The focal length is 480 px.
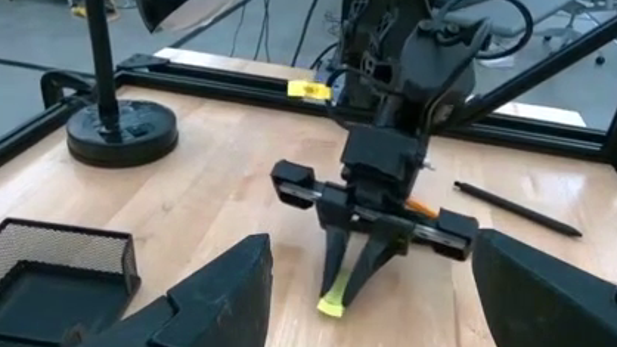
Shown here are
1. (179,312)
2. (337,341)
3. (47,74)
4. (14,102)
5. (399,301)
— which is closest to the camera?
(179,312)

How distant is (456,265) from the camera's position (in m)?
0.451

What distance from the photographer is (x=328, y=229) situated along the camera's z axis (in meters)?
0.408

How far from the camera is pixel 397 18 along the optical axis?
1.495ft

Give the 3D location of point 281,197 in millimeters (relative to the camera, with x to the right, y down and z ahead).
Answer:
(-26, 22, 459)

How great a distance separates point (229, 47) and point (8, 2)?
2.093 m

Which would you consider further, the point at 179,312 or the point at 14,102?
the point at 14,102

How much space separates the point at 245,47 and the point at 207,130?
8.921 feet

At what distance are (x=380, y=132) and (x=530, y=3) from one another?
105.0 cm

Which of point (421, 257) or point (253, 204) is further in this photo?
point (253, 204)

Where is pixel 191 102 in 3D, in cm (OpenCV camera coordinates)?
(-17.2, -10.4, 70.7)

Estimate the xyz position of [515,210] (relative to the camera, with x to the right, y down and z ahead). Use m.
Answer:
(0.232, 0.041, 0.526)

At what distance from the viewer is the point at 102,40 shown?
0.554 m

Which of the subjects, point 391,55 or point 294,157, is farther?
point 294,157

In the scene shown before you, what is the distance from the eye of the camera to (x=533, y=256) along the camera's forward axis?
0.284 feet

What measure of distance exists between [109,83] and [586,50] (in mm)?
590

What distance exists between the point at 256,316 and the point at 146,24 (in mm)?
436

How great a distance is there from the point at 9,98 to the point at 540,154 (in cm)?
273.9

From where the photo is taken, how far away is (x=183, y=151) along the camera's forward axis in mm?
588

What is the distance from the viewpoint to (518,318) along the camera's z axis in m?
0.084

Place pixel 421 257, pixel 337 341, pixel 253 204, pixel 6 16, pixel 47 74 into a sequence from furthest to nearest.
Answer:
pixel 6 16
pixel 47 74
pixel 253 204
pixel 421 257
pixel 337 341

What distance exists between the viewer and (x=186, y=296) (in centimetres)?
7.5

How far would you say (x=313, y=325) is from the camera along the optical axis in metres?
0.381
